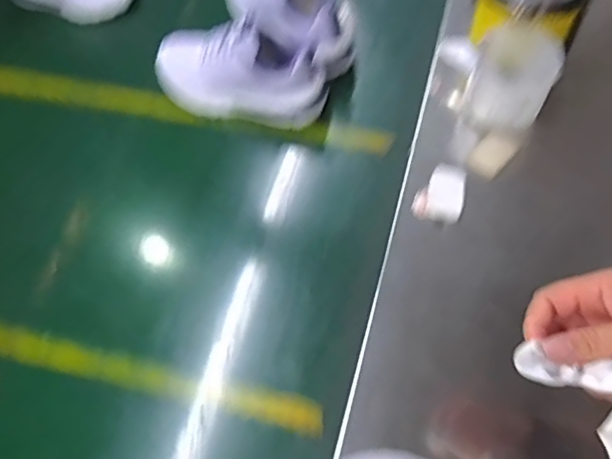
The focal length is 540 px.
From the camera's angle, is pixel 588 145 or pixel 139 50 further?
pixel 139 50

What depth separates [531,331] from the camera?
0.321 m

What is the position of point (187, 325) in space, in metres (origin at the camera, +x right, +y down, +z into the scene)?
(-0.231, 0.192, 1.069)

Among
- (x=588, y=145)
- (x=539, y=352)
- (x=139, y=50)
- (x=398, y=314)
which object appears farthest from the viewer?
(x=139, y=50)

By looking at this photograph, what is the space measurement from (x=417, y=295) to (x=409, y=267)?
33 mm

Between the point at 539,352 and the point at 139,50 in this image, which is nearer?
the point at 539,352

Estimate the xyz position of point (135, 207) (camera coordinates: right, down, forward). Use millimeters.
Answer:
(-337, -42, 1097)

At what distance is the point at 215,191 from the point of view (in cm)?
116.3

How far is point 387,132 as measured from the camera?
0.695 m

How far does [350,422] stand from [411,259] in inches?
7.26

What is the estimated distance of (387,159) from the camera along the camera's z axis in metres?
0.659

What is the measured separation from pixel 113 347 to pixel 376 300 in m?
0.592

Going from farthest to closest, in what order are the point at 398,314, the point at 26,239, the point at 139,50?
1. the point at 26,239
2. the point at 139,50
3. the point at 398,314

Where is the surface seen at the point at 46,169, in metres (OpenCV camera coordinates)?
(-0.460, -0.105, 0.994)

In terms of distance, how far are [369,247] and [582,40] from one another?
0.367 meters

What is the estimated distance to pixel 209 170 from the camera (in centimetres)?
114.4

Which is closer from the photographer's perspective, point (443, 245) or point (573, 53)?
point (443, 245)

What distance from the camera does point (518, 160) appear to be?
61.7 cm

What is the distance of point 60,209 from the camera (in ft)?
3.288

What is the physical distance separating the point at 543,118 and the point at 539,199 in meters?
0.105

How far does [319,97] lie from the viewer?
2.313 ft

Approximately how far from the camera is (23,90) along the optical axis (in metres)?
0.763

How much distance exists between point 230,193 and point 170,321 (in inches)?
11.80
